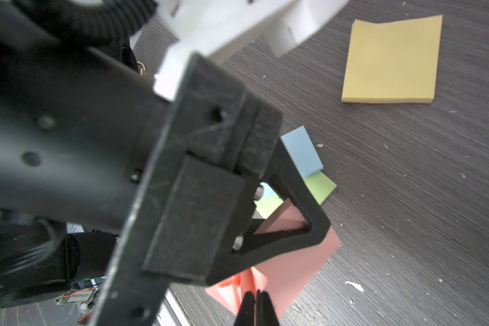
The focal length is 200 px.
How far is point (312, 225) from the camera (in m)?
0.115
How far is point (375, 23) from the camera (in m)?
0.216
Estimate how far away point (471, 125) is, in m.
0.171
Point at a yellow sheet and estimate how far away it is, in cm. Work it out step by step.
Location: (392, 58)
Edge pixels: (390, 102), (393, 22)
Size in the image = √((393 - 390)² + (102 - 22)²) = 80 px
Actual size ≈ 7.6 cm
Depth = focal length × actual size / size in the image = 200 × 7.6 / 80 = 19.0 cm
